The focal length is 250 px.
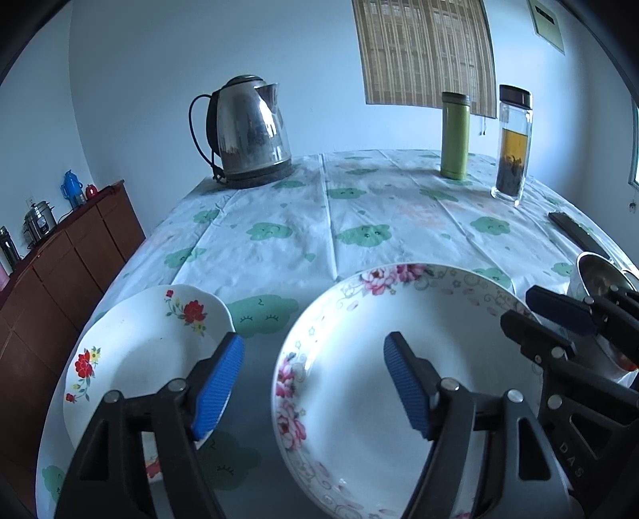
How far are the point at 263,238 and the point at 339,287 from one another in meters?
0.167

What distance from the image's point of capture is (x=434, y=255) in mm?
231

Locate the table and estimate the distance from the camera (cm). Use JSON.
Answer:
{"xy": [279, 246], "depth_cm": 27.6}

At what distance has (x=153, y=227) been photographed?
1942mm

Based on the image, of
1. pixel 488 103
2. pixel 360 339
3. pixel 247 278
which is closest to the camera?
pixel 360 339

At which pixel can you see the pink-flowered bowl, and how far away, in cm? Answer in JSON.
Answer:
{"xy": [353, 373], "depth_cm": 14.3}

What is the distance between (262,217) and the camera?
0.345 metres

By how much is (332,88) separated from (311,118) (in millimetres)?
269

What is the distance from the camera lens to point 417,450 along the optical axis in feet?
0.324

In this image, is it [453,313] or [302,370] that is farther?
[453,313]

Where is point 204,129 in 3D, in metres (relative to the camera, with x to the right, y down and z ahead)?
(-0.788, -1.056, 1.439)

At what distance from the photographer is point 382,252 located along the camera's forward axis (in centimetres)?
24.6

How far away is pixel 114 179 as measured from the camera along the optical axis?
1587 millimetres

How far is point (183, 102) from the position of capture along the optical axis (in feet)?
4.193

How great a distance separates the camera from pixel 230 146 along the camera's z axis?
0.440 meters

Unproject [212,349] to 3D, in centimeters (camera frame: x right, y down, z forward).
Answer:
(-7.1, 5.5, 15.8)

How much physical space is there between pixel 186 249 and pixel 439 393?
1.077ft

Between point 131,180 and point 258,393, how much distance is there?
92.08 inches

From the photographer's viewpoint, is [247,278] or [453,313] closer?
[453,313]
